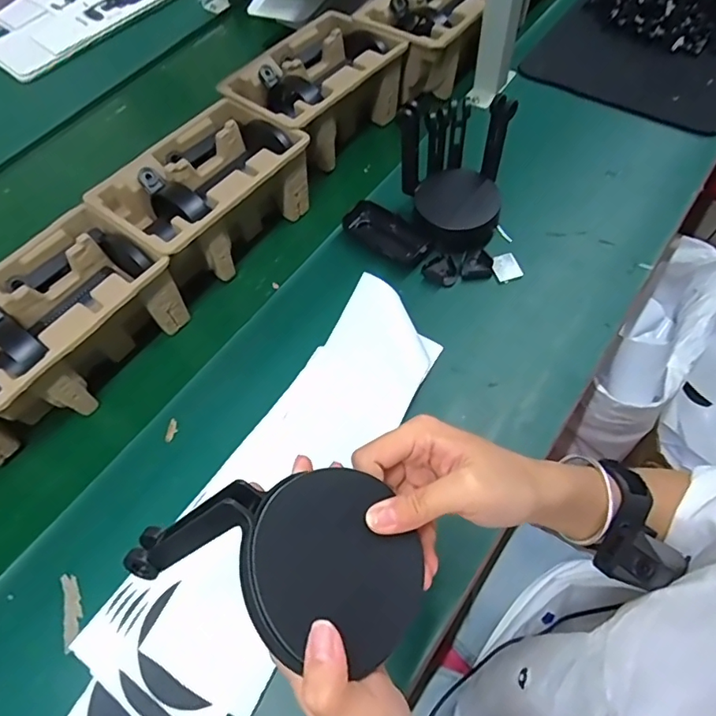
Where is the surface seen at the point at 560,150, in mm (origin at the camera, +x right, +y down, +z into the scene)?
(279, -286, 696)

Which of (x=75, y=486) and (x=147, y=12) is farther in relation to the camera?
(x=147, y=12)

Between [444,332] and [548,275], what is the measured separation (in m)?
0.15

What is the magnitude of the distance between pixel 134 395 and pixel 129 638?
0.27m

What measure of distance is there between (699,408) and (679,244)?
346 mm

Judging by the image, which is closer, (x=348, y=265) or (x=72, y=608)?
(x=72, y=608)

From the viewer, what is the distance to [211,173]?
624 mm

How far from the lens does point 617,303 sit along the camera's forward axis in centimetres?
56.1

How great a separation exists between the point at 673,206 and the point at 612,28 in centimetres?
35.8

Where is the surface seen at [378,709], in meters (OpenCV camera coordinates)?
(0.009, 0.160, 0.230)

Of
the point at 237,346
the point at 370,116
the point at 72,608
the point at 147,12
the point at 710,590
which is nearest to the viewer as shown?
the point at 710,590

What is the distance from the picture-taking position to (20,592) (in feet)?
1.49

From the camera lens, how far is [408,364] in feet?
1.72

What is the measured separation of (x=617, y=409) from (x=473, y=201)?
1.218 feet

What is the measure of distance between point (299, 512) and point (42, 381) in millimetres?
348

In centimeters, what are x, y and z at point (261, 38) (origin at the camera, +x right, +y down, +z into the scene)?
(-18.4, -61.0, 96.4)

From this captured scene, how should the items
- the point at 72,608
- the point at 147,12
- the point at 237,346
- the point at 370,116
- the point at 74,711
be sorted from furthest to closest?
the point at 147,12, the point at 370,116, the point at 237,346, the point at 72,608, the point at 74,711

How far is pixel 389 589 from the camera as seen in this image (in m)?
0.26

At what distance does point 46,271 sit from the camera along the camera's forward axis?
1.753 ft

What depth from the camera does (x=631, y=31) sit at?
31.32 inches

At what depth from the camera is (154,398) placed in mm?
601

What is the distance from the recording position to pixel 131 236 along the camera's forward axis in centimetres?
52.4

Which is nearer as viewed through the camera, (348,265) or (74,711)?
(74,711)
